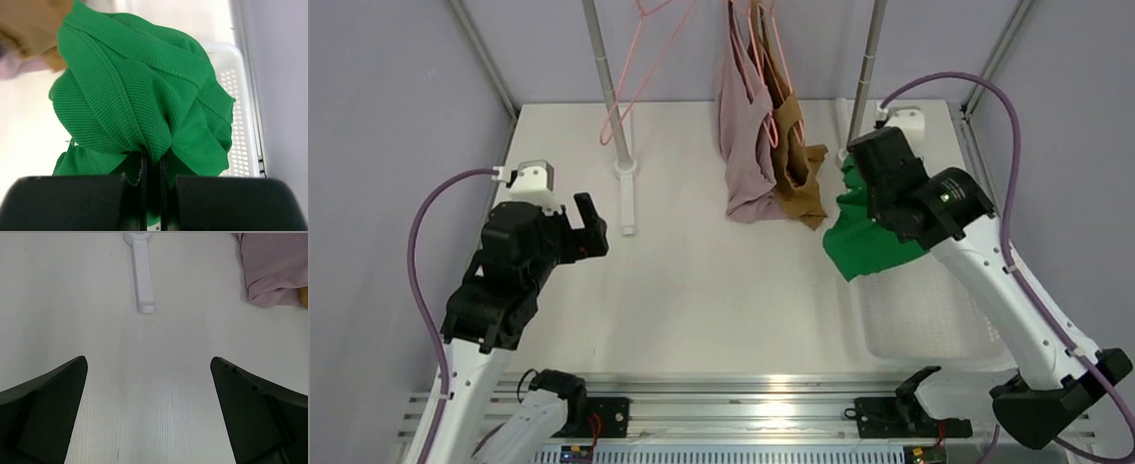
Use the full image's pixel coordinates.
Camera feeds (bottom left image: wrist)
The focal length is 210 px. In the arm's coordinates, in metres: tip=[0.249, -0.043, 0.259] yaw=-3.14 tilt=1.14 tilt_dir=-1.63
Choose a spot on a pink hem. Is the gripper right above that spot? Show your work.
Pink hem: pixel (278, 251)
Where the gripper would land: (131, 382)
Gap right in the picture ≈ 0.256 m
Gap up in the picture ≈ 0.237 m
Picture right, in the arm's axes = (cos(yaw), sin(yaw)) = (cos(-3.14), sin(-3.14)) = (-1.000, -0.002)
Picture up, in the arm's axes = (-sin(yaw), cos(yaw)) = (0.002, -1.000)
Move = gap right * picture right + gap up * picture up = 0.256 * (-1.000, -0.002) + 0.237 * (0.002, -1.000) = (-0.256, -0.238) m
Goal = tip + move = (0.249, -0.043) + (-0.256, -0.238) = (-0.007, -0.281) m
Length of the move = sqrt((-0.256)^2 + (-0.238)^2) = 0.350 m
Lined up (within 0.02 m)? 0.350 >= 0.02, so no
